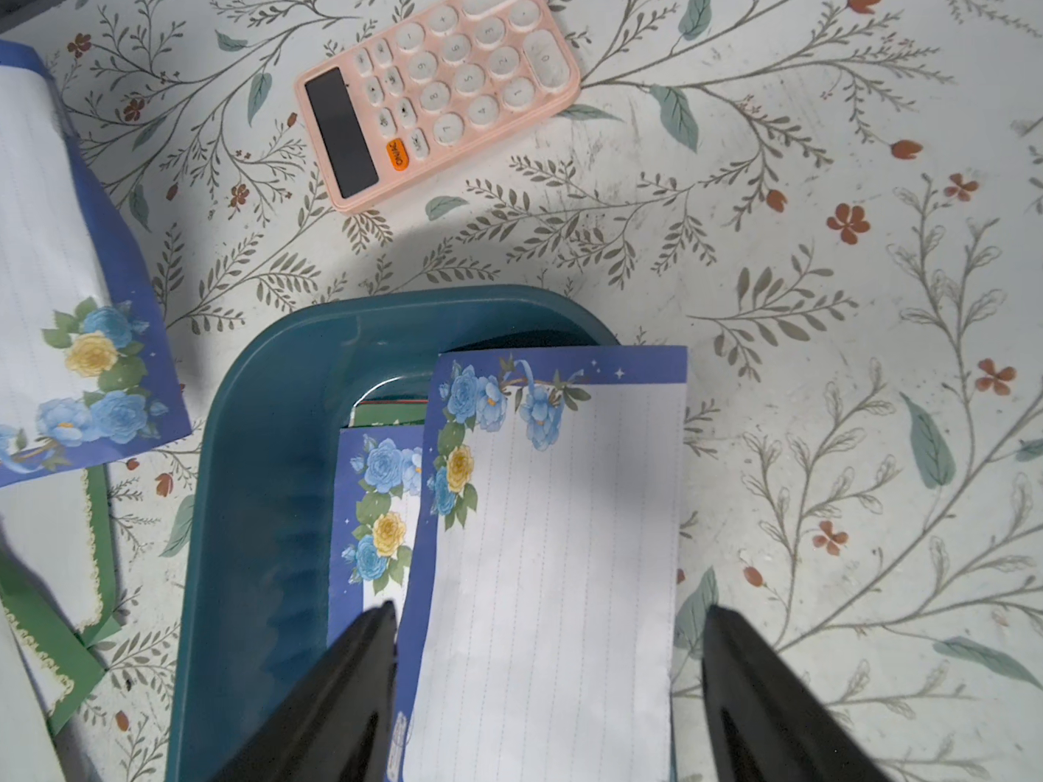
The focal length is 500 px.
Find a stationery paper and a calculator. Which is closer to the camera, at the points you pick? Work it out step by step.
Stationery paper: pixel (539, 609), depth ≈ 17.1 cm
Calculator: pixel (469, 72), depth ≈ 25.5 cm
Depths: 17.1 < 25.5
Closer: stationery paper
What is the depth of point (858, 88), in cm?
22.9
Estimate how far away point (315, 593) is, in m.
0.223
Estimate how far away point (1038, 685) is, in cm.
17.8
